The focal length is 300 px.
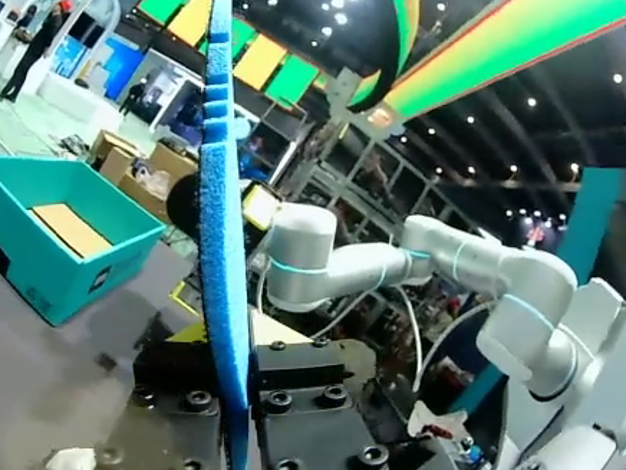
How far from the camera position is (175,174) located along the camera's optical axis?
9.677 feet

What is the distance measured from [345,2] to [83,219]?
6.060m

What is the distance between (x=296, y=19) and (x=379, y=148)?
5526 mm

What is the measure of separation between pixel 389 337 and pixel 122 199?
2767 millimetres

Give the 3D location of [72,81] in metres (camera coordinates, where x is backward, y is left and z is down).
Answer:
(-4.155, 4.798, -3.097)

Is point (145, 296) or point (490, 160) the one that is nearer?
point (145, 296)

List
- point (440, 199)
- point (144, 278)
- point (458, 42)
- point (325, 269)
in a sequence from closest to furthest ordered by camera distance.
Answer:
point (325, 269), point (144, 278), point (440, 199), point (458, 42)

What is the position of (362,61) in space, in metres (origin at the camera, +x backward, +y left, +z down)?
(-5.984, -1.279, -3.803)

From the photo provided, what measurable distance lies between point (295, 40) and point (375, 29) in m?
2.462

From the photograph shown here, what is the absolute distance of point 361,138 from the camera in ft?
7.523

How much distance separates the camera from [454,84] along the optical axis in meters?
4.892

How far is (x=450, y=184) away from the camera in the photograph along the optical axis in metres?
7.311

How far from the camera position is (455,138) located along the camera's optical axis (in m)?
6.708

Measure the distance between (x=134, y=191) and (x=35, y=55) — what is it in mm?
3023

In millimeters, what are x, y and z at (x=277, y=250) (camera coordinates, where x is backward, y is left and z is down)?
(-487, 56, 25)

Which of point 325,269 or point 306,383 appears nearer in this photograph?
point 306,383

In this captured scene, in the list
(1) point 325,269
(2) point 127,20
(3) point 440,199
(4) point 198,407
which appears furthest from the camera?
(2) point 127,20

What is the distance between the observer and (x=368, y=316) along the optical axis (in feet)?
9.337

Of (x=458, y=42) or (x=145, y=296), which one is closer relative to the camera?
(x=145, y=296)

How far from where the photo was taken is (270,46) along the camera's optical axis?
6.160 metres

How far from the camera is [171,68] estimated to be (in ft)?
18.285

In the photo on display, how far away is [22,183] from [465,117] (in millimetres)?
7215

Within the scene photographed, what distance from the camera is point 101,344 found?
391mm
